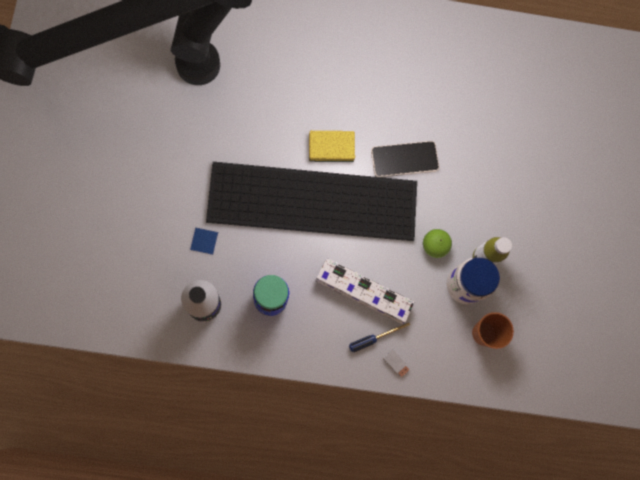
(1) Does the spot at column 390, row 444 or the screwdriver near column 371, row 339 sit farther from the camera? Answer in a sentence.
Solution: The spot at column 390, row 444, it's more distant.
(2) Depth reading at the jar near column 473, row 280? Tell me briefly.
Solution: Roughly 1.43 m.
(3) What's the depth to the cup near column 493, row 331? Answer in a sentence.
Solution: The cup near column 493, row 331 sits about 1.52 m away.
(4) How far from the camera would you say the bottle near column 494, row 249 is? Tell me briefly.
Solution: 1.44 m.
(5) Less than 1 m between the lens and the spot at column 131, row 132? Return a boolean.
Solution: false
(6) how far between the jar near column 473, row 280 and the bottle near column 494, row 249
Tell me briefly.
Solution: 0.07 m
